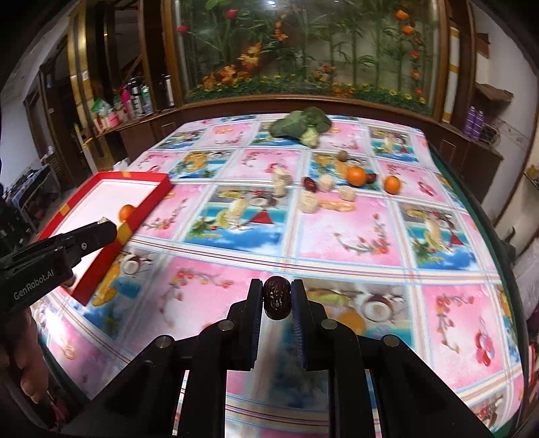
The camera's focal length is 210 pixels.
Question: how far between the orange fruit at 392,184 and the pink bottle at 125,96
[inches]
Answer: roughly 85.3 in

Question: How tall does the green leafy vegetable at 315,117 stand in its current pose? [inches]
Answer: roughly 3.1 in

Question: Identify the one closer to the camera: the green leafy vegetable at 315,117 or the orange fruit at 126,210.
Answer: the orange fruit

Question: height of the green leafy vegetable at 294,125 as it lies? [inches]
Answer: roughly 2.5 in

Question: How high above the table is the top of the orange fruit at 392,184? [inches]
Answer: roughly 1.0 in

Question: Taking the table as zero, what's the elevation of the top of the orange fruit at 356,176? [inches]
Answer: roughly 1.1 in

